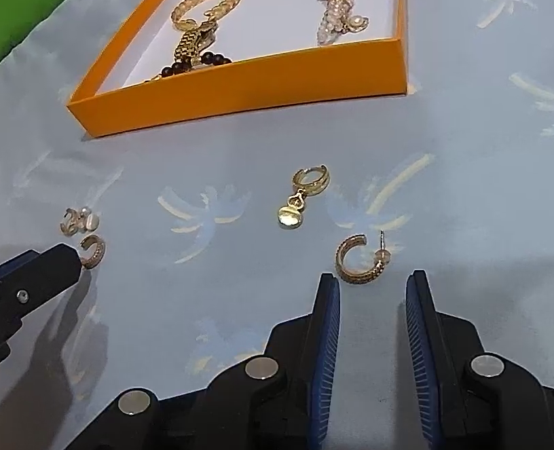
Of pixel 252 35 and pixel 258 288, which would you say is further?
pixel 252 35

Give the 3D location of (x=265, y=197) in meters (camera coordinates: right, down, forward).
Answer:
(-0.005, -0.012, 0.182)

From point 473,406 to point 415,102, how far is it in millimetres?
147

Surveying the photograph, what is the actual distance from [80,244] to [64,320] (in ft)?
0.14

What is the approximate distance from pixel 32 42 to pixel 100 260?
468 mm

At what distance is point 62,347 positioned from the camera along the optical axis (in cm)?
18.3

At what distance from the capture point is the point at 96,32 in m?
0.39

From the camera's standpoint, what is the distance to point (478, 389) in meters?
0.07

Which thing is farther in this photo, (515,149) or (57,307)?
(57,307)

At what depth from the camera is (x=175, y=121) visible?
0.768 feet

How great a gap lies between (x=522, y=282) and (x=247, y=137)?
143 mm

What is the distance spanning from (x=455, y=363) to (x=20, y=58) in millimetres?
607

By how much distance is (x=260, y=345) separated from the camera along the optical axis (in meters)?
0.15

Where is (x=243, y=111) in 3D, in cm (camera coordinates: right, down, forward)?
(-1.9, -6.0, 21.9)

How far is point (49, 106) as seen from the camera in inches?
13.06

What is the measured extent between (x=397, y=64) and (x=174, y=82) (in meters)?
0.11

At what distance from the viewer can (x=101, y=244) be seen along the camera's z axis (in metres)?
0.20

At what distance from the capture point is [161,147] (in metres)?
0.23

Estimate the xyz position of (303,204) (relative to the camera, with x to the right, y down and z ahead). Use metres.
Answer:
(0.011, -0.008, 0.172)

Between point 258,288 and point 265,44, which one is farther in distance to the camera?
point 265,44

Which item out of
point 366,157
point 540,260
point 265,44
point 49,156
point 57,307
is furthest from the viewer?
point 49,156

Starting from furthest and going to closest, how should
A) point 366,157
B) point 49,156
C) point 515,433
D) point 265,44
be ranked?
point 49,156, point 265,44, point 366,157, point 515,433

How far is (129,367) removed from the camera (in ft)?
0.54
